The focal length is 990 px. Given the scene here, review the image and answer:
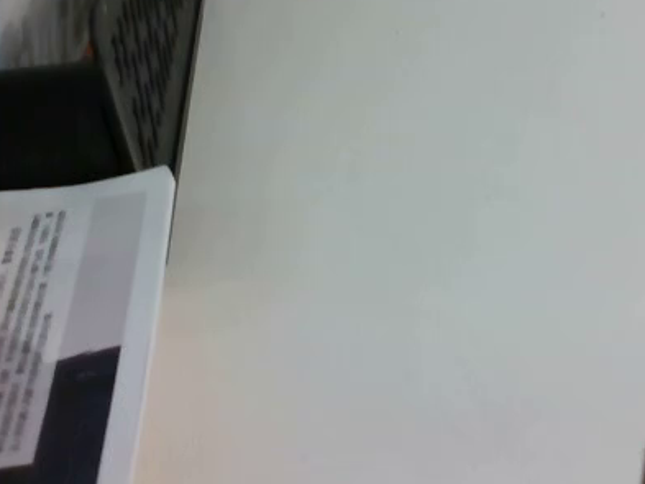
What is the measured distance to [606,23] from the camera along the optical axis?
1.590 ft

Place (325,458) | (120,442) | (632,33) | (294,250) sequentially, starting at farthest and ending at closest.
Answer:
(632,33) > (294,250) > (325,458) > (120,442)

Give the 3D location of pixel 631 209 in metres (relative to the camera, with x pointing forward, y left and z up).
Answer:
(0.385, -0.119, 0.013)

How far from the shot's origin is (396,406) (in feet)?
1.069

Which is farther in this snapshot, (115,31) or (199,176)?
(199,176)

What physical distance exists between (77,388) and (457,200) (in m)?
0.179

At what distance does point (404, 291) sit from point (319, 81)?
0.150 meters

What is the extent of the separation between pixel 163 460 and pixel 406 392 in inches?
3.22

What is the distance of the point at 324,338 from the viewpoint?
1.152 ft

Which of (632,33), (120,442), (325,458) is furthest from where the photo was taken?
(632,33)

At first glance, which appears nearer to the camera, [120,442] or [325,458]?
[120,442]

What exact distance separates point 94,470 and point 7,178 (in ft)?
0.444

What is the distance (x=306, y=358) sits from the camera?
0.345 meters

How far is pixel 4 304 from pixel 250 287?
9.6 cm

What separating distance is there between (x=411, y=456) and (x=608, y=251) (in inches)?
4.56

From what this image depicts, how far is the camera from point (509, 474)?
0.303 metres

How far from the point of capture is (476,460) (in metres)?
0.308

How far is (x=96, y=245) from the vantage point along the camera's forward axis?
32.8cm

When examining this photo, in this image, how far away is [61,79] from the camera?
1.081 feet

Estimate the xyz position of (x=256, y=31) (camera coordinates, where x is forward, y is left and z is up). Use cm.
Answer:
(51.7, 3.4, 10.9)

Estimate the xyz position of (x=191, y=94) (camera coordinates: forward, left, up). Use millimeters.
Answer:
(481, 64, 72)

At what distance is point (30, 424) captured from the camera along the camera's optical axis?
0.275 meters
